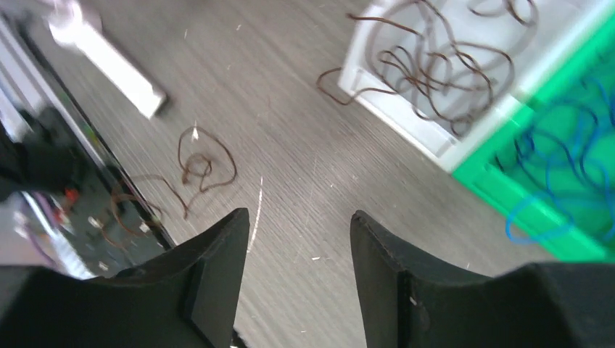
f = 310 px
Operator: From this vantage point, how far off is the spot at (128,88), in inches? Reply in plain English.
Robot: The distance between the lens and the spot at (128,88) is 14.1 inches.
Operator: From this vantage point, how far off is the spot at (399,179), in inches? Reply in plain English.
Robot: The distance between the lens and the spot at (399,179) is 11.3 inches.
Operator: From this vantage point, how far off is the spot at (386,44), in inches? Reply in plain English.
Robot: The distance between the lens and the spot at (386,44) is 11.5 inches.
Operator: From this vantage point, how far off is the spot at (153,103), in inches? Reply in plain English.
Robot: The distance between the lens and the spot at (153,103) is 13.5 inches.
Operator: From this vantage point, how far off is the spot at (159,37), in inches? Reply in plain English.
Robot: The distance between the lens and the spot at (159,37) is 14.9 inches.
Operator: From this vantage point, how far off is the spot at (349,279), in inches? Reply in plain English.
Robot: The distance between the lens and the spot at (349,279) is 11.5 inches.
